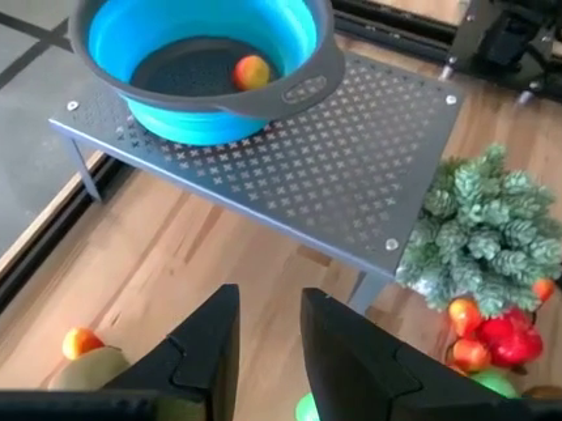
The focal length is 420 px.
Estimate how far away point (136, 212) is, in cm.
49.1
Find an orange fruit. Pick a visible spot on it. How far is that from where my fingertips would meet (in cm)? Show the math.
Where the fingertips would meet: at (270, 313), depth ≈ 11.0 cm
Orange fruit: at (81, 340), depth ≈ 38.9 cm
Ahead = object depth − fingertip depth = 38.9 − 11.0 = 27.9 cm
Right of the fingertips ≈ -14.8 cm
Down from the fingertips ≈ 7.5 cm
Total distance = √(ahead² + right² + down²) = √(27.9² + (-14.8)² + 7.5²) = 32.5 cm
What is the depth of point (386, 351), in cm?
7.0
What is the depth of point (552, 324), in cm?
42.1
